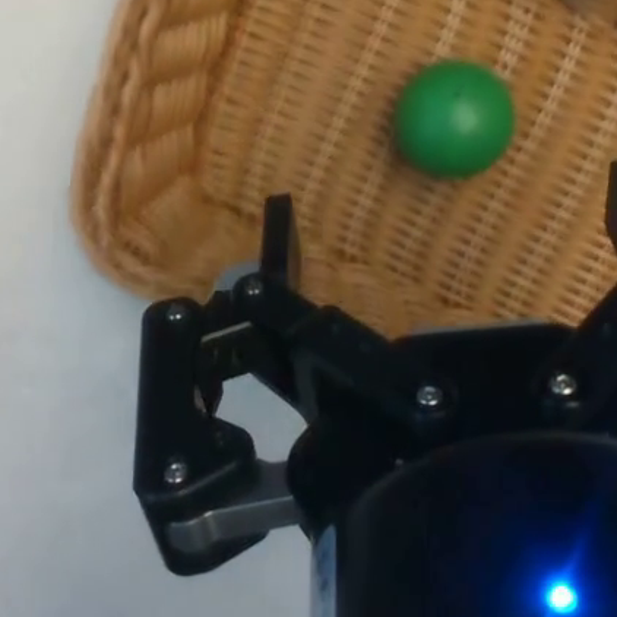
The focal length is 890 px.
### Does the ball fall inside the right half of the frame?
yes

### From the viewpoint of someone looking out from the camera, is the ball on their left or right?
right

